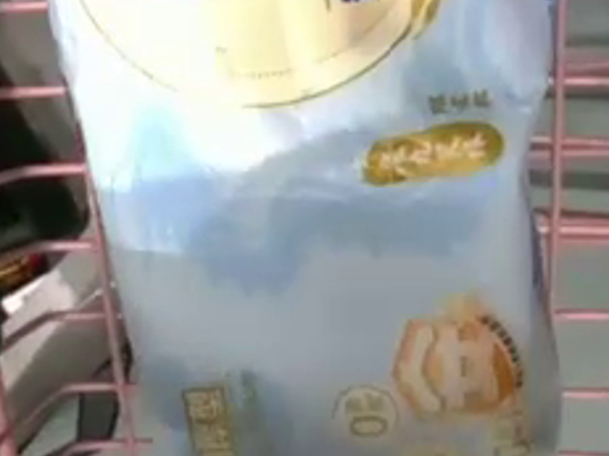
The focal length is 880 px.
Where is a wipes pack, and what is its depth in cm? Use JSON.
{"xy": [317, 267], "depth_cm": 14.0}
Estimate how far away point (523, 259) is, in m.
0.140
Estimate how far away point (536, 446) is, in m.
0.146
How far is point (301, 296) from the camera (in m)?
0.142
